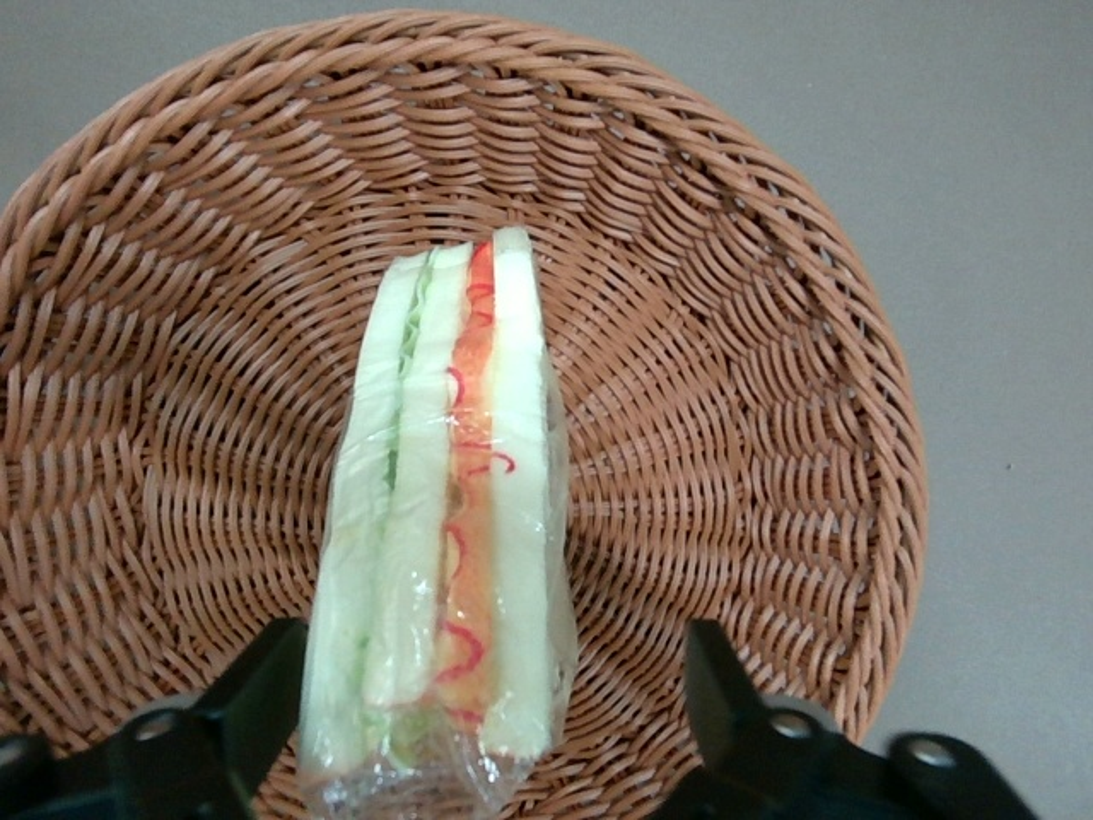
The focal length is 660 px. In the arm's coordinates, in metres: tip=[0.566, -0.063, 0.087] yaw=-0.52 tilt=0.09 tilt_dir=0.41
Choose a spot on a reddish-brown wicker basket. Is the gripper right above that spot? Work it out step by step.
Reddish-brown wicker basket: pixel (752, 342)
Where the gripper would land: (502, 630)
Offset right in the image ≈ 0.085 m
Offset up in the image ≈ 0.072 m
Image right, in the arm's axes = (cos(yaw), sin(yaw)) = (cos(-0.52), sin(-0.52)) = (0.868, -0.497)
Image up, in the arm's axes = (-sin(yaw), cos(yaw)) = (0.497, 0.868)
Move = offset right * image right + offset up * image up = 0.085 * (0.868, -0.497) + 0.072 * (0.497, 0.868) = (0.110, 0.020) m
Target = tip + move = (0.566, -0.063) + (0.110, 0.020) = (0.676, -0.043) m
Length of the move = sqrt(0.110^2 + 0.020^2) = 0.112 m
Lined up (within 0.02 m)? 0.112 >= 0.02, so no
